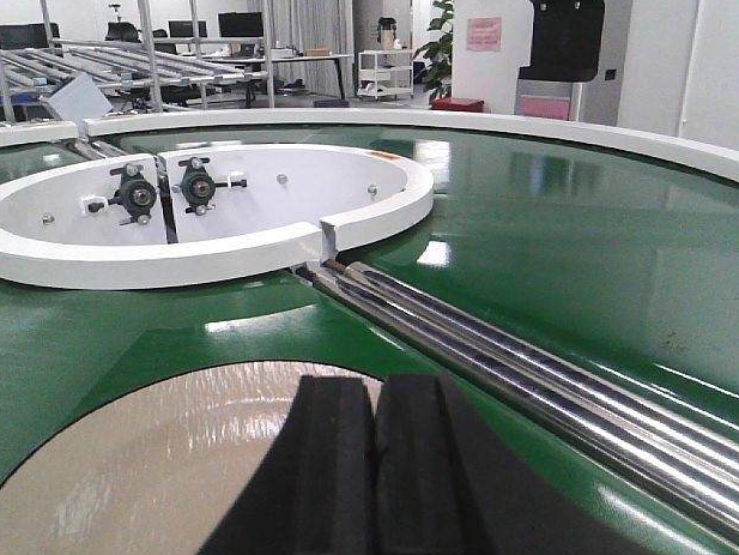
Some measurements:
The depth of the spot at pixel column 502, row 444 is 0.094 meters.
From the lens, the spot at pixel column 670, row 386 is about 0.418 meters away.
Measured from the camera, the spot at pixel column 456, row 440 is 0.093 meters away.
